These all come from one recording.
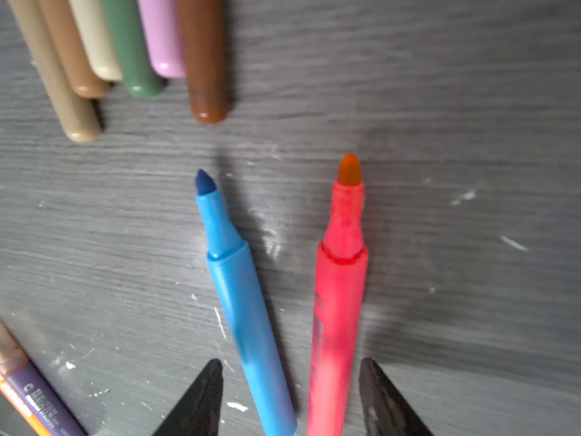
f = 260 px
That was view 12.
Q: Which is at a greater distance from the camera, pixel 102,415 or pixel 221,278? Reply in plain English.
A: Pixel 102,415 is the farther one.
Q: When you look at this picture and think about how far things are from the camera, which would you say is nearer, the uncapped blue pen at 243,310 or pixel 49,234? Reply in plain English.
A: The uncapped blue pen at 243,310 is nearer the lens.
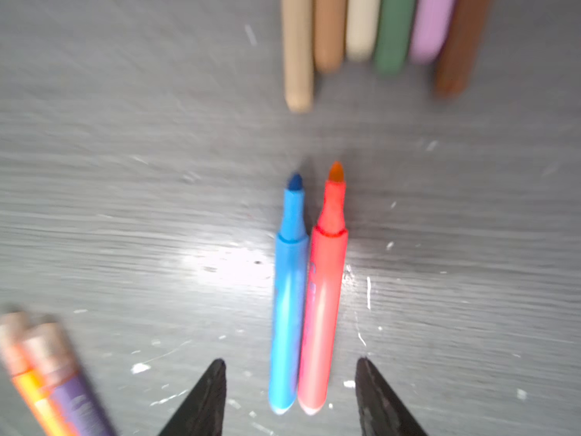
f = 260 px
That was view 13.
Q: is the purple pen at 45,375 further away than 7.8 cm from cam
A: Yep.
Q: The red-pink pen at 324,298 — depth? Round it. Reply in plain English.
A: Around 11 cm.
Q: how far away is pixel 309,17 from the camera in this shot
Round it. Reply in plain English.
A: I'd estimate 9 cm.
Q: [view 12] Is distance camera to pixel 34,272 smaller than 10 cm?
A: Nope.
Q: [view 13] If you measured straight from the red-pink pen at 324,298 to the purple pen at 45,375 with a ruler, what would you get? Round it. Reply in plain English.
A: I get 19 cm.
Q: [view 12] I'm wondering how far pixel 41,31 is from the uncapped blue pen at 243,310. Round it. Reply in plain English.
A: About 10 cm, straight-line.
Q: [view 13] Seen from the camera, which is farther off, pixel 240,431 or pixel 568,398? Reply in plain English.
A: Pixel 240,431 is the more distant one.
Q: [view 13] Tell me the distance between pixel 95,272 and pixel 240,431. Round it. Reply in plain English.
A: About 13 cm.
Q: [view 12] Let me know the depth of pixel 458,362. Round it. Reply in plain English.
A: It's 9 cm away.
